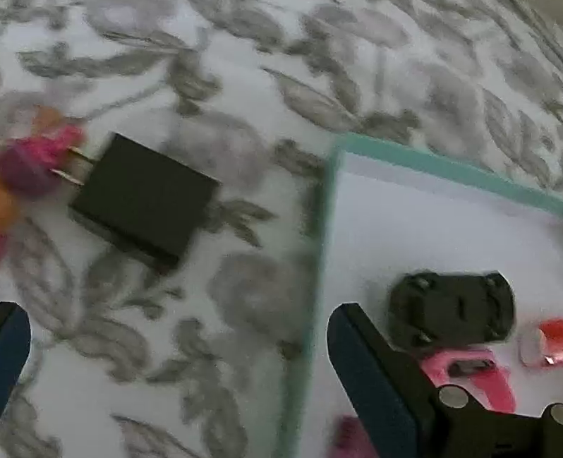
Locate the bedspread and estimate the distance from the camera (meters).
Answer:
(164,5), 0.224 meters

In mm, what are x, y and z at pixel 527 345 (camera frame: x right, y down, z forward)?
(146, 68, 216)

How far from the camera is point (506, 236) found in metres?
0.237

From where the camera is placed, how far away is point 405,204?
0.733ft

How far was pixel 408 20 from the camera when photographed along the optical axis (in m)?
0.284

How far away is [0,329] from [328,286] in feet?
0.473

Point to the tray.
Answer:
[302, 344]

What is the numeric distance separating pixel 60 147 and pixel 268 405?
14.0cm

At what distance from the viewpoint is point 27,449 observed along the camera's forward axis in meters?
0.142

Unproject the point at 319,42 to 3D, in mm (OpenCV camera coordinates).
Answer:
(27, -109, 242)

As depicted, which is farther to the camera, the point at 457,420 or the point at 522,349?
the point at 522,349

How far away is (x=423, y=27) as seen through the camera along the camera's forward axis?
0.286 metres

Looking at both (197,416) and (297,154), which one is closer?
(197,416)

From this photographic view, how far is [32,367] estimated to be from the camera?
0.154 meters

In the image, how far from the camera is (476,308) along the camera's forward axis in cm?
18.8

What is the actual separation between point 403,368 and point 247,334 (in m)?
0.107

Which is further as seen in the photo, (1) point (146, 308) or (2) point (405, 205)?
(2) point (405, 205)

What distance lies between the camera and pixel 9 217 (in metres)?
0.144

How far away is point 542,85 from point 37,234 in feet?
1.257
